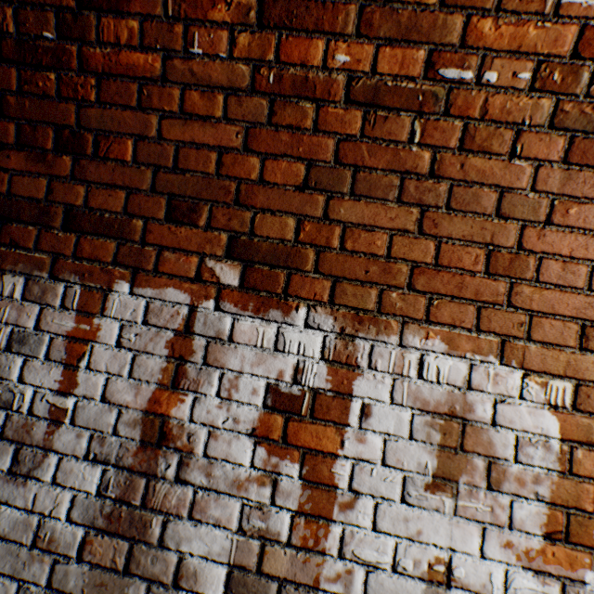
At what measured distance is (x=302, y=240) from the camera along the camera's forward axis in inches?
39.9

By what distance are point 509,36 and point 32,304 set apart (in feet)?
5.82

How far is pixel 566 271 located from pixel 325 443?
0.93 m

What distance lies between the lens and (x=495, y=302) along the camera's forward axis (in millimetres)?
955

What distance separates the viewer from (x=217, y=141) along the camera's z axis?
1.03 meters

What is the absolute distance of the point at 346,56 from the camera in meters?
0.94

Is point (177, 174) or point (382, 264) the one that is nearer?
point (382, 264)

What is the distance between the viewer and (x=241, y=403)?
97 centimetres

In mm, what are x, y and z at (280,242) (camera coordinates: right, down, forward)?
(-56, -186, 1020)

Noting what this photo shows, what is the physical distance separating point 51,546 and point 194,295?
0.89m

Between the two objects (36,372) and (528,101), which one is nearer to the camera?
(528,101)

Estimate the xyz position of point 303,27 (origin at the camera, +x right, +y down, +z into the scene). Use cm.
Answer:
(2, -84, 93)

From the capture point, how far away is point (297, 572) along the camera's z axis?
0.88 meters

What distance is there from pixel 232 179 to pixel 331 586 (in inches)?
51.5

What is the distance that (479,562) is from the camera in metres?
0.86

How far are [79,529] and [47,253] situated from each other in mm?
929

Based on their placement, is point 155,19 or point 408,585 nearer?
point 408,585

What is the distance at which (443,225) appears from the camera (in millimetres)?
972

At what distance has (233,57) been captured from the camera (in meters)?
0.98

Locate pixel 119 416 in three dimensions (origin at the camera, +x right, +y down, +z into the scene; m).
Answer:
(-0.59, 0.40, 0.99)

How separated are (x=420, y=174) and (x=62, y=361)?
1369mm
